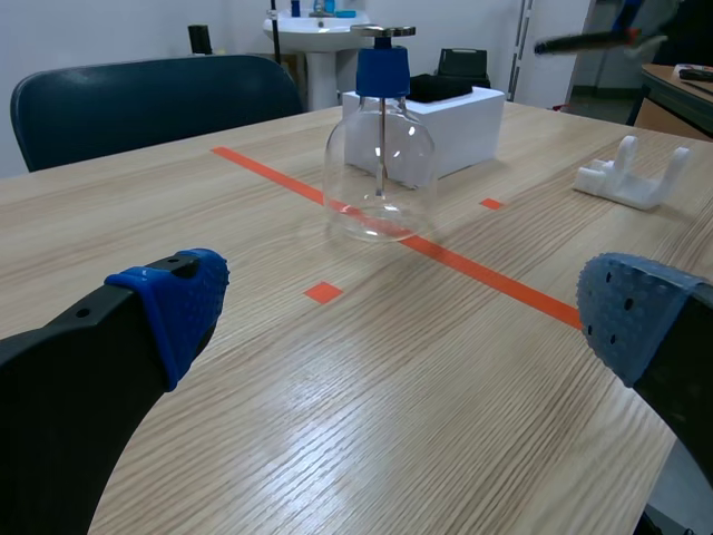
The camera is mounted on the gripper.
pixel (201,399) depth from viewpoint (cm): 22.2
pixel (507,229) camera range (cm): 38.6
depth order pixel (527,70) vs pixel (156,231) - farther: pixel (527,70)
pixel (364,410) depth estimate (cm): 21.9
spatial distance pixel (507,229) to pixel (527,70) (cm): 274.3
est. distance pixel (201,399) to pixel (364,410) (cm): 8.3
